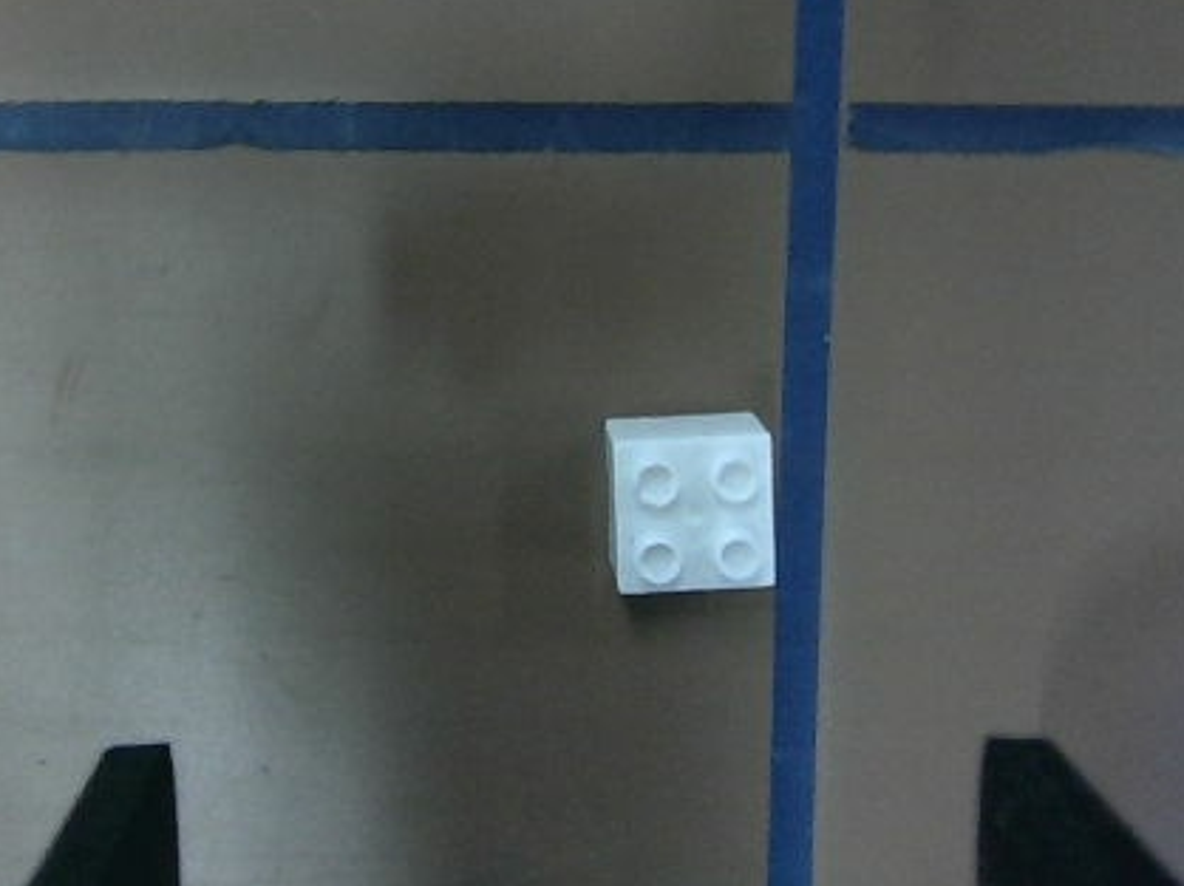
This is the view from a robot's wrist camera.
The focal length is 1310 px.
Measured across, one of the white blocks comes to 3.0 centimetres.
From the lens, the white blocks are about 24.4 centimetres away.
